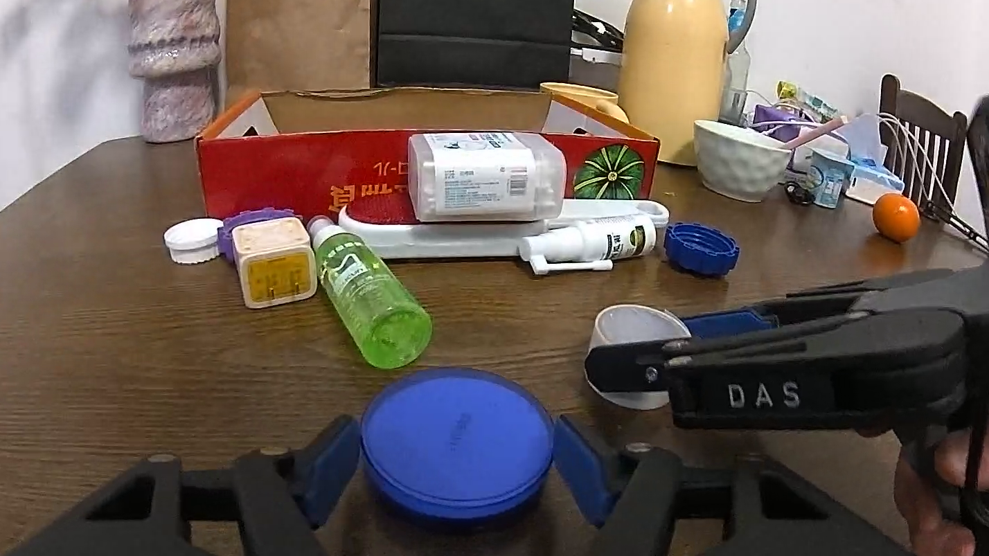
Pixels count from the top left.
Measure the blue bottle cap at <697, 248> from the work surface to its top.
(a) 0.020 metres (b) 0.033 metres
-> a
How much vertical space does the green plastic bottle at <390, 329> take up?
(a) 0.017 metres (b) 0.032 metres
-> b
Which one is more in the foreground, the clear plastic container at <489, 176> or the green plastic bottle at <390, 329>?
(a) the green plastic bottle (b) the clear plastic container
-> a
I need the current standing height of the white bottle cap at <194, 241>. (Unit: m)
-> 0.019 metres
